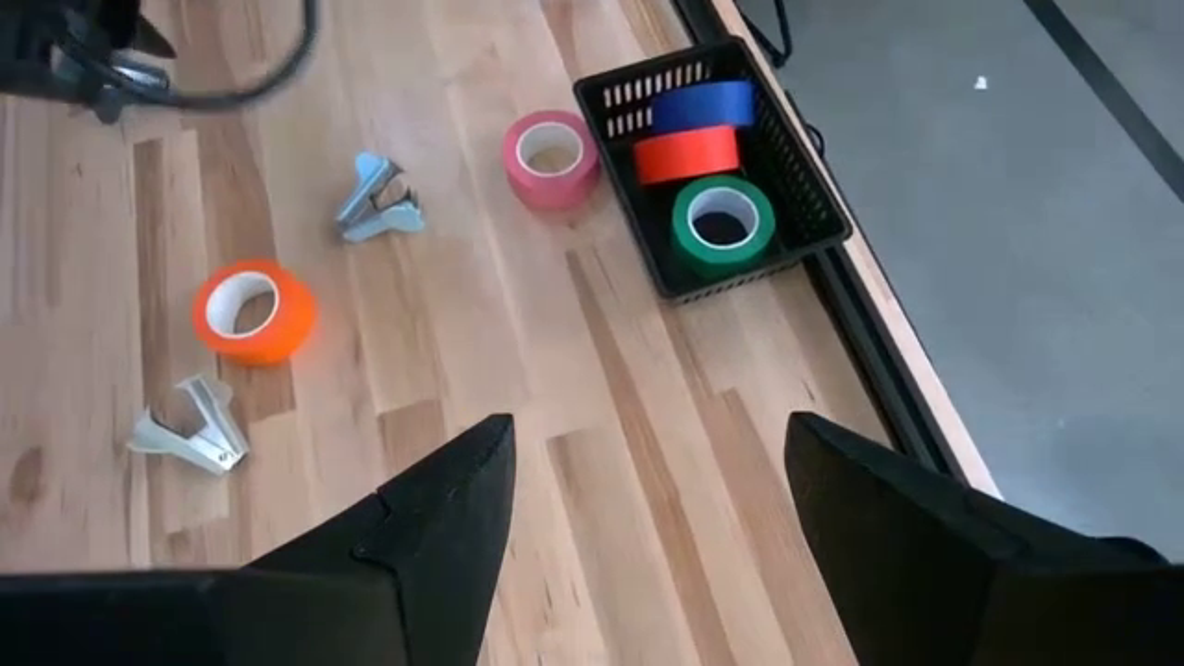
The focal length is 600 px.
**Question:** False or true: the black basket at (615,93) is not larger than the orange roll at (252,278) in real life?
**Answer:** false

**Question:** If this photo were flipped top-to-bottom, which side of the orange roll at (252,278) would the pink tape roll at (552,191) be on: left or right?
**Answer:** right

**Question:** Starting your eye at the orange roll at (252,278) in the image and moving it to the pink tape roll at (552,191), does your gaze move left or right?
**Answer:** right

